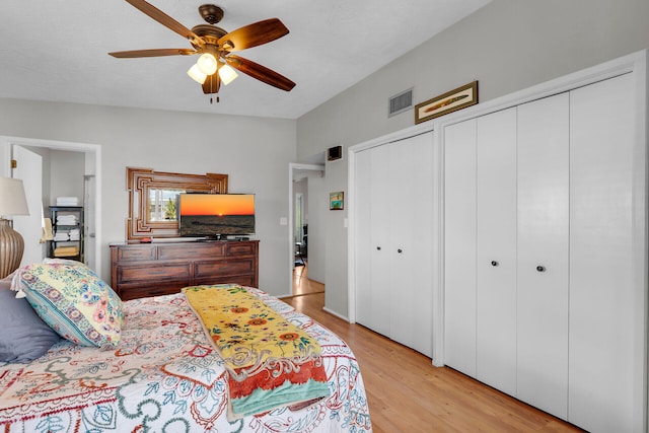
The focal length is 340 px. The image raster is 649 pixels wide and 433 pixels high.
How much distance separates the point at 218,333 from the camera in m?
1.68

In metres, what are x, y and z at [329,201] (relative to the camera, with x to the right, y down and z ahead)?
(0.06, -0.19, 4.39)

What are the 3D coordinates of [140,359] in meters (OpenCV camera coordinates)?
(-0.78, 0.61, 1.46)

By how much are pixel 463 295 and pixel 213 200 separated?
3256 mm

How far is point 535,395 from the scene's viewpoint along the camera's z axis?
7.07ft

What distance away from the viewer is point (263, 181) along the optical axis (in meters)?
5.11

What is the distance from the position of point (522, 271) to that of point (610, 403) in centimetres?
79

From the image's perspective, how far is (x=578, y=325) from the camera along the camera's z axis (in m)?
1.95

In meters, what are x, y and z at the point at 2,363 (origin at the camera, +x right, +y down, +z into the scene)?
(-1.31, 0.60, 1.39)

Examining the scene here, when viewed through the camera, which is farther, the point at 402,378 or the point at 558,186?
the point at 402,378

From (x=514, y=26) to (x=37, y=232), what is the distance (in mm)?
5688

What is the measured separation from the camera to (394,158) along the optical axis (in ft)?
11.0

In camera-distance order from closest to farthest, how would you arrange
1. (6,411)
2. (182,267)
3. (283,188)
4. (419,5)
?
(6,411) → (419,5) → (182,267) → (283,188)

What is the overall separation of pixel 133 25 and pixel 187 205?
7.43 feet

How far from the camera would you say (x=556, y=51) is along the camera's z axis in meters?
2.03

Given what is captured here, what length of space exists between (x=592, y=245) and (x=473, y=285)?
0.85 meters

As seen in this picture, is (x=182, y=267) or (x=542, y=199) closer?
(x=542, y=199)

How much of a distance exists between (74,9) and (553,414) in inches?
160

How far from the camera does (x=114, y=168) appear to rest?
431 cm

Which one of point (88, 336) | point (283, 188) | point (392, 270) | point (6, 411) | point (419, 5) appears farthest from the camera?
point (283, 188)

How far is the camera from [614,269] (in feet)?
5.93

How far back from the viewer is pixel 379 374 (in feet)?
8.72

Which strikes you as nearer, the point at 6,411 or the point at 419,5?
the point at 6,411
